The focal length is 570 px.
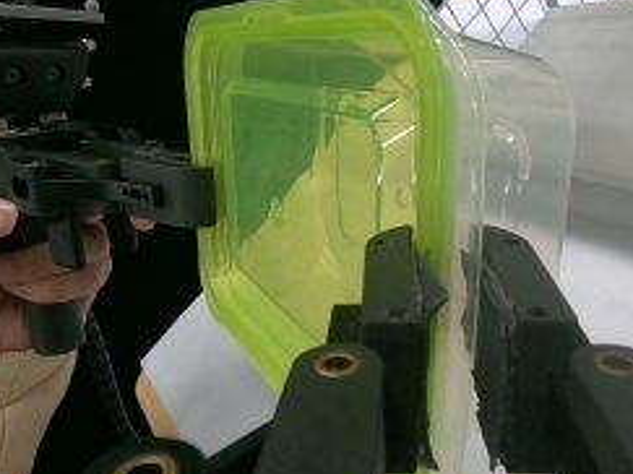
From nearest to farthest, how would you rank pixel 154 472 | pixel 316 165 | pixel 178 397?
pixel 154 472 → pixel 316 165 → pixel 178 397

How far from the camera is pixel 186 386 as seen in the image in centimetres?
51.1

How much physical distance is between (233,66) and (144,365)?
0.443 m

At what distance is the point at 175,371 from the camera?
1.772 feet

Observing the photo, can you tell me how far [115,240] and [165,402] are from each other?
26.8 centimetres

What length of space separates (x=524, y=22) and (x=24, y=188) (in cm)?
41.1

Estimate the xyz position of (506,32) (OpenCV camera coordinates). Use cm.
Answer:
(16.7, -18.0, 48.1)

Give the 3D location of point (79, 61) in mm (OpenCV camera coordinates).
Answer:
(-106, -80, 273)

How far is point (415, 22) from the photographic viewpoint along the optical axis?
95 mm

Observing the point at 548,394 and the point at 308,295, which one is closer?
the point at 548,394

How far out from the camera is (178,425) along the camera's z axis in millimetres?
483

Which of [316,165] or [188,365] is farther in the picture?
[188,365]

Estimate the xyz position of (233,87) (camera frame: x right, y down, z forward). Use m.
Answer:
(-0.030, -0.056, 0.217)

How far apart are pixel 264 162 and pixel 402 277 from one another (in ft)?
0.439

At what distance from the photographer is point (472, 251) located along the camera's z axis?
0.308 ft

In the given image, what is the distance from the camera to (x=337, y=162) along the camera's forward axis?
181 mm

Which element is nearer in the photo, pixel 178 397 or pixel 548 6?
pixel 548 6

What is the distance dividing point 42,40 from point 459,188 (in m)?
0.235

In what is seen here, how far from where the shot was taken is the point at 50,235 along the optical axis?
254 mm

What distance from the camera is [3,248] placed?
0.931 ft

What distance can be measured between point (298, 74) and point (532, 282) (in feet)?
0.417

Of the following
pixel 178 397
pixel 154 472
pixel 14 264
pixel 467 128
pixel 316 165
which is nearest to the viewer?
pixel 154 472

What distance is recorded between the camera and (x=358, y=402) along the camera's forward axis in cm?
6.0
